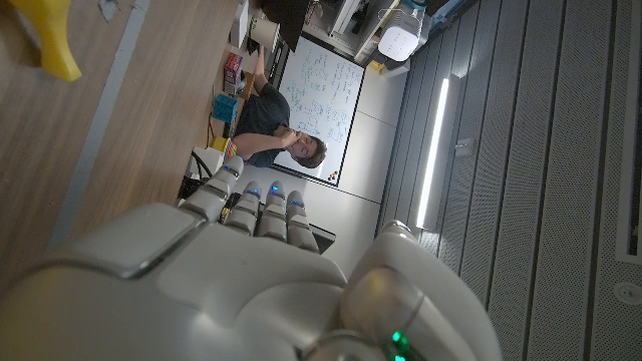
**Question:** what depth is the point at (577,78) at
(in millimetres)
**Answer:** Approx. 1156 millimetres

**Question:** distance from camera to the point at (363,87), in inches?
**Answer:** Approx. 98.3 inches

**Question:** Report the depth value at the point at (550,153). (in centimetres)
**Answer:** Approx. 118.6 centimetres

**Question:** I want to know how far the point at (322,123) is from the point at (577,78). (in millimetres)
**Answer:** Approx. 1642 millimetres

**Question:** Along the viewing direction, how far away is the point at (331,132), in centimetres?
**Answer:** Approx. 218.6 centimetres

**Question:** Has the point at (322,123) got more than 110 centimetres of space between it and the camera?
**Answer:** Yep

